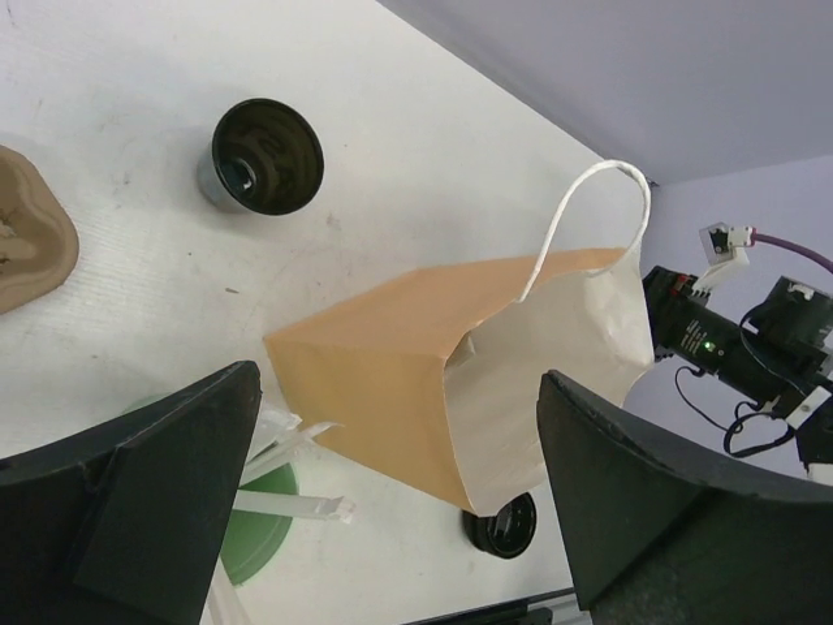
Query: Which side of the brown cup carrier do I put my fingers on to slide it farther from the gripper, right or left, in the camera view?
Result: Right.
Query: Would a rightward sideways sweep of the gripper, in the camera's view, be the direction that could clip the brown cup carrier?
Result: No.
